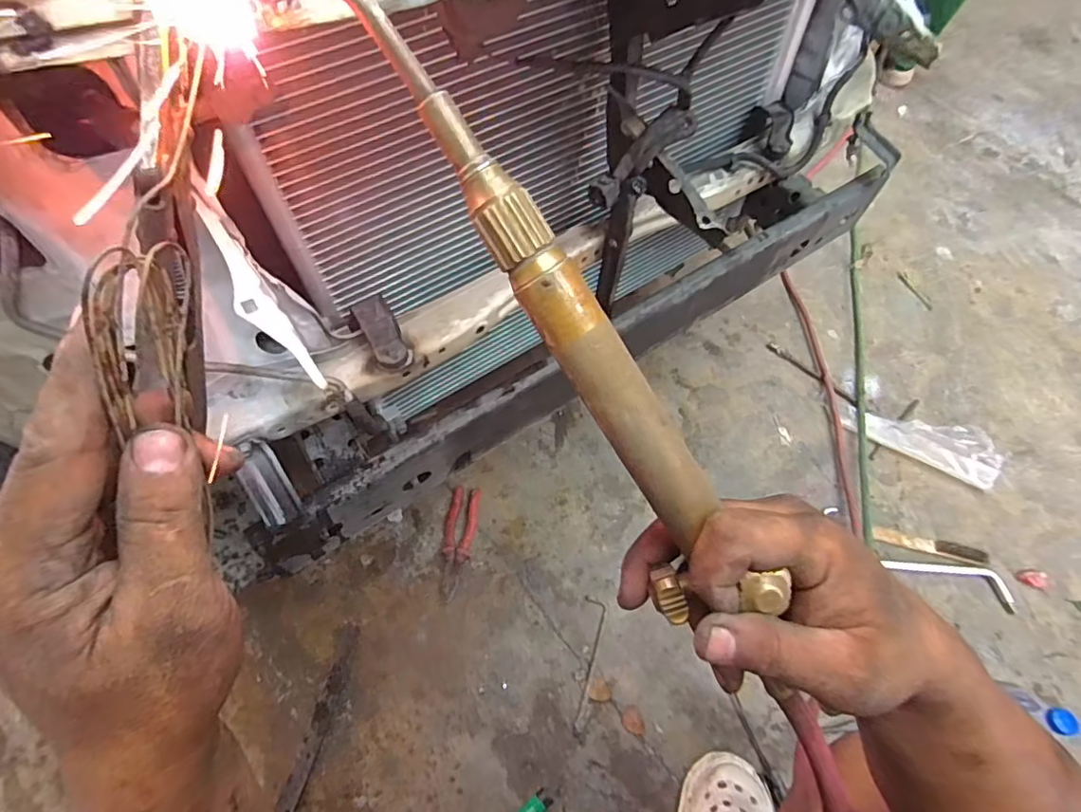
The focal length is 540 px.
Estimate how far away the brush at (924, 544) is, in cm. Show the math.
Edge pixels: (872, 532), (989, 559)
True size parallel to the image plane ≈ 20.9 cm
Size in pixels = √((989 - 872)² + (559 - 532)²) = 120 px
Depth = focal length · true size / size in pixels = 540 · 20.9 / 120 = 94.0 cm
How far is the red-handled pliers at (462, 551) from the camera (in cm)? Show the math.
Edge pixels: (462, 486), (449, 602)
True size parallel to the image plane ≈ 20.1 cm
Size in pixels = √((462 - 449)² + (602 - 486)²) = 117 px
Depth = focal length · true size / size in pixels = 540 · 20.1 / 117 = 92.8 cm
